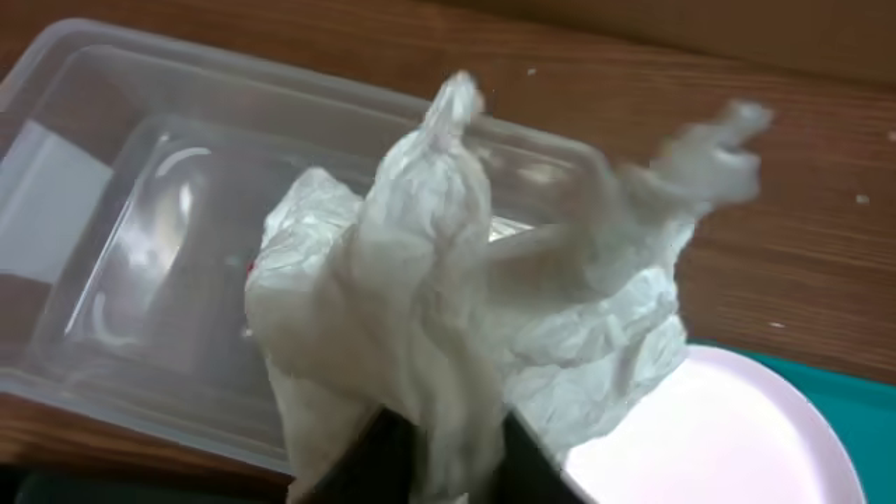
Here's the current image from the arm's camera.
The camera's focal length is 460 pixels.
Q: Still short of the large white plate seen at (725, 440) after the jaws advance 20 cm straight ahead? (yes/no)
A: No.
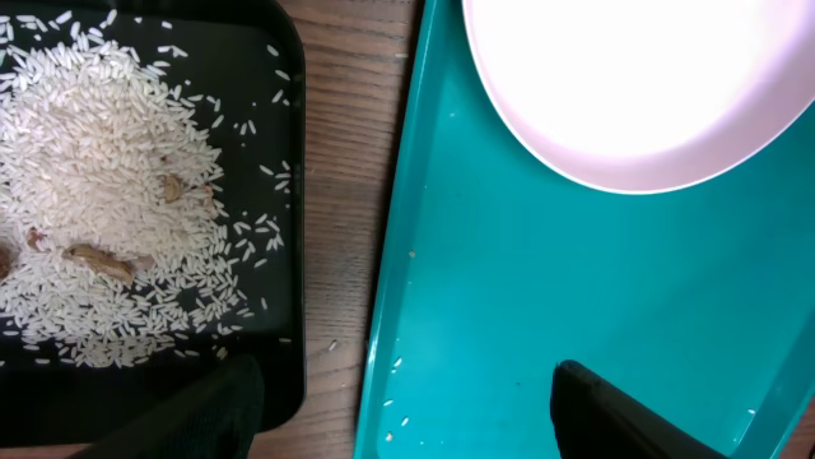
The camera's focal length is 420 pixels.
Q: Still short of the brown food scrap seen at (80, 253) after the jaws advance 12 cm straight ahead? (yes/no)
A: No.
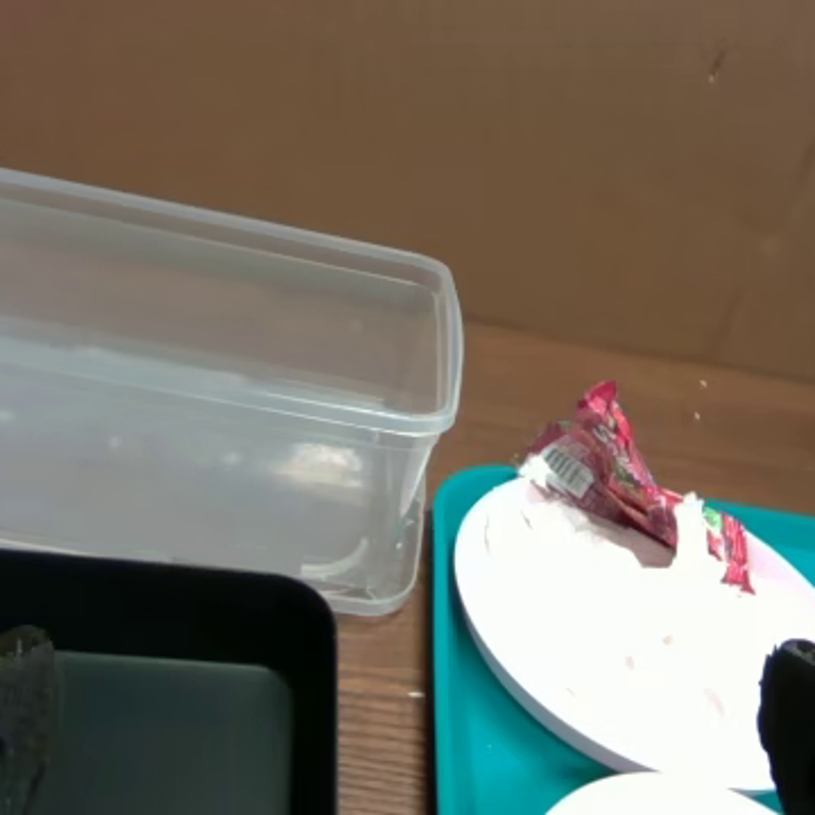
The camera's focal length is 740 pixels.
Q: Still short of the large white plate seen at (716, 757) after the jaws advance 30 cm straight ahead? (yes/no)
A: No.
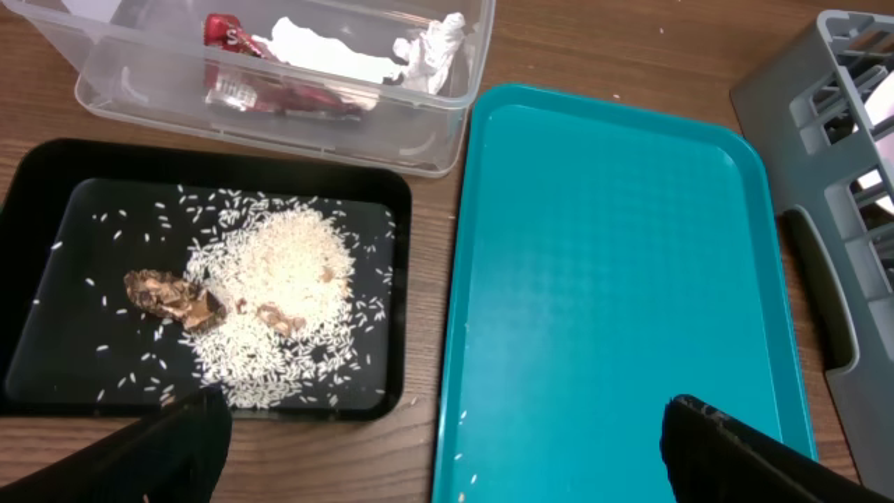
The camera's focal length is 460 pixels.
Q: Still short of the teal tray seen at (619, 301) after the jaws advance 10 cm straight ahead? (yes/no)
A: Yes.
